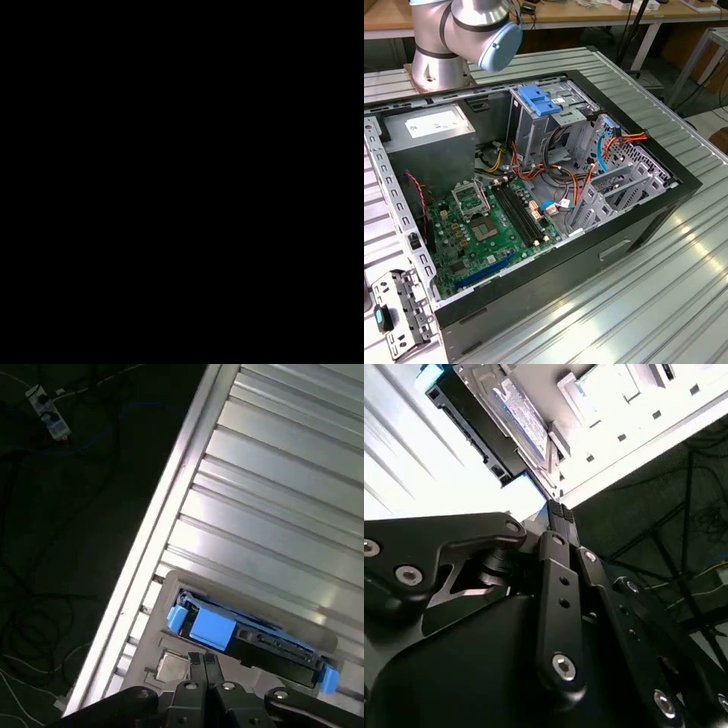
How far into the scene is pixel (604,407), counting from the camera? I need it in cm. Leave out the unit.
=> 29.3
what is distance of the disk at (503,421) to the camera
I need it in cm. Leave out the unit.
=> 18.1
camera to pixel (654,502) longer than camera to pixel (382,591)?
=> yes
